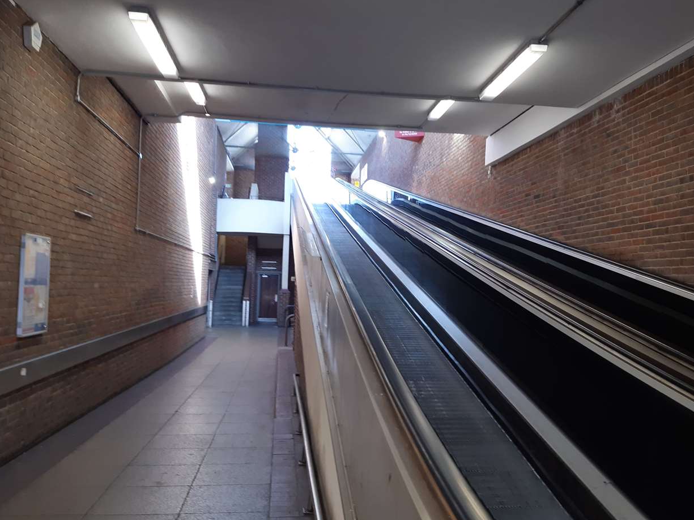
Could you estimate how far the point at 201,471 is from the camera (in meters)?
4.65

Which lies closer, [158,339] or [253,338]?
[158,339]

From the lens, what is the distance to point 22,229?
4.68m

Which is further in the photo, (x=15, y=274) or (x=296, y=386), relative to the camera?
(x=296, y=386)

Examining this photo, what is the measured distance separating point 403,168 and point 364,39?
13.1m

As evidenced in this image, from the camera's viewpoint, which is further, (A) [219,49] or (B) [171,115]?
(B) [171,115]

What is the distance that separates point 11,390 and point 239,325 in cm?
1498

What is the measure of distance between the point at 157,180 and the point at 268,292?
1192cm

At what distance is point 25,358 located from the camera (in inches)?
188

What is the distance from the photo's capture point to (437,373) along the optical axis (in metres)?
4.45

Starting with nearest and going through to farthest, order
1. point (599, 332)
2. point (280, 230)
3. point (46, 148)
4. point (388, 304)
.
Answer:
1. point (599, 332)
2. point (46, 148)
3. point (388, 304)
4. point (280, 230)

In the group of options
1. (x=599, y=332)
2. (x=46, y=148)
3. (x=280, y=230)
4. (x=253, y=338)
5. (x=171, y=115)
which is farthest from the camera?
(x=280, y=230)

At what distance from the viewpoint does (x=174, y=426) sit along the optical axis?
5.98 m

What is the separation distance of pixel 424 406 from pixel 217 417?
132 inches

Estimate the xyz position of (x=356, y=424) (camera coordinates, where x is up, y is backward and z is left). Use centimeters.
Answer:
(-81, -265, -5)

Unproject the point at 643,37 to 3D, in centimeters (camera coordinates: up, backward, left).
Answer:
(201, -466, -268)

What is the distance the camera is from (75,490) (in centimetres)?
418

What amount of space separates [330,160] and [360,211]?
50.1 ft

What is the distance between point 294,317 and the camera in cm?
989

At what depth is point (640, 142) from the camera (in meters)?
5.49

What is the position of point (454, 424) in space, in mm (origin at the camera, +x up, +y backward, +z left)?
(-1139, -3667, -742)

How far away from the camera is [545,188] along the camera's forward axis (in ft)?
24.7

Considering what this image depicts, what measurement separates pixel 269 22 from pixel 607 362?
3895 mm
